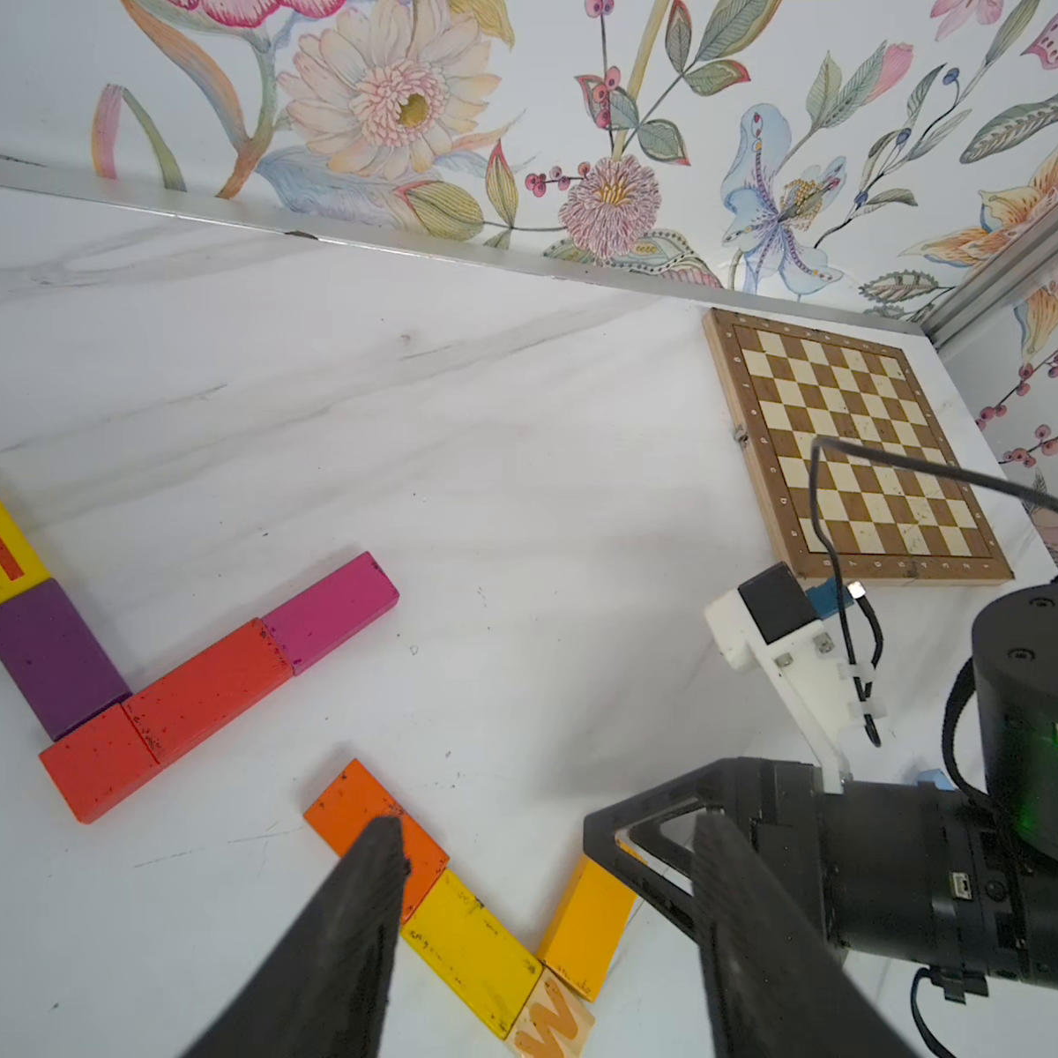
A gripper closing on the magenta block at [332, 606] needs an opening of about 3.0 cm.
A straight line from the magenta block at [332, 606] to the purple block at [49, 653] would be 11.0 cm long.
The purple block at [49, 653] lies at roughly 24.3 cm from the camera.
